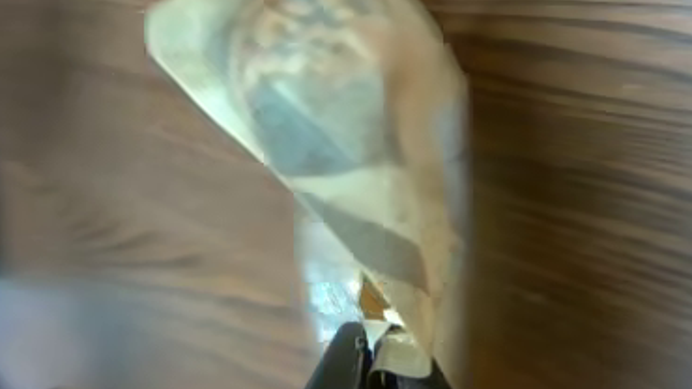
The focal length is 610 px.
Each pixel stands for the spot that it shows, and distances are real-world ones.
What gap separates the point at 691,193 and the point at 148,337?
32.5 centimetres

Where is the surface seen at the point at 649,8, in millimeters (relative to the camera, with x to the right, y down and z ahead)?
(78, -47, 147)

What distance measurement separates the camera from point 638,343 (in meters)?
0.172

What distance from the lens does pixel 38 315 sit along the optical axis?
0.514 metres

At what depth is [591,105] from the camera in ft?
0.537

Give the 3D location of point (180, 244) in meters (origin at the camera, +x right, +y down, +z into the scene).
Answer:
(-0.088, 0.026, 0.334)

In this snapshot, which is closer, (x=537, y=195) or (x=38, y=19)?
(x=537, y=195)

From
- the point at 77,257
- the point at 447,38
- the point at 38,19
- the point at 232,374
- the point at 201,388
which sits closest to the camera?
the point at 447,38

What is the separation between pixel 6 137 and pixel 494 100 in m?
0.425

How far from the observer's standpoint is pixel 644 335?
0.170 m

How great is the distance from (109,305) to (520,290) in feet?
1.008

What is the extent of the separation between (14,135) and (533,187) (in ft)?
1.373

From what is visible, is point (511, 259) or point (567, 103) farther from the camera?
point (511, 259)

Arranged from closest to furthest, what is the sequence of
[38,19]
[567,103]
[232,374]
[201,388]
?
1. [567,103]
2. [232,374]
3. [201,388]
4. [38,19]

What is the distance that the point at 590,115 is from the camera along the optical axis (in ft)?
0.540

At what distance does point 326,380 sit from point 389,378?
1.1 cm

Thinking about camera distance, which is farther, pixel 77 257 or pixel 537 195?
pixel 77 257

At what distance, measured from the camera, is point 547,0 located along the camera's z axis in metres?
0.164

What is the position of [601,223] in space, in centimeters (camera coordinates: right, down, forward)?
(7.3, 0.8, 17.0)

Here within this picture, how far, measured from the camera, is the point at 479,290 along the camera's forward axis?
20.6 centimetres

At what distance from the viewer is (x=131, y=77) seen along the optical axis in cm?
32.8

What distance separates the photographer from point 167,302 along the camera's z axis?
1.177 feet

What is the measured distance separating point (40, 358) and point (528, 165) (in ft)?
1.606
